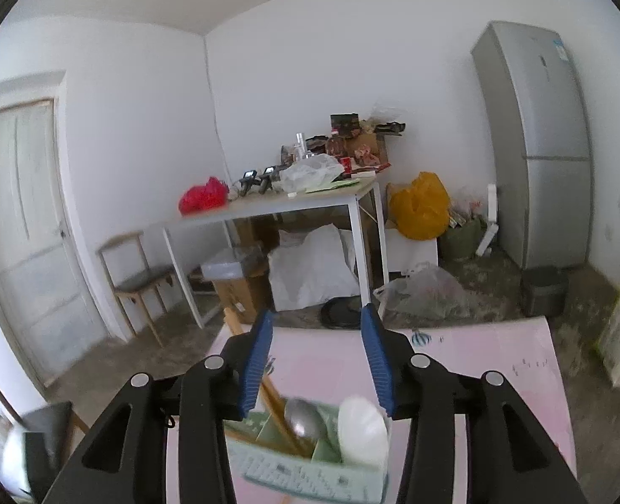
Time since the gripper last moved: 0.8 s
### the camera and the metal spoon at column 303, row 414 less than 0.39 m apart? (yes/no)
yes

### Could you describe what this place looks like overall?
It is a plain room with white walls and a bare, worn floor, where a cluttered table stands with boxes and bags stored beneath it. A tall refrigerator is in the far right corner and an old door is on the left. In front, two dark gripper fingers with blue tips reach over a pink surface holding a container of utensils.

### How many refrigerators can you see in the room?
There is one refrigerator.

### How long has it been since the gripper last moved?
0.8 seconds

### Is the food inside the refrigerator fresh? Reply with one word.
Unknown

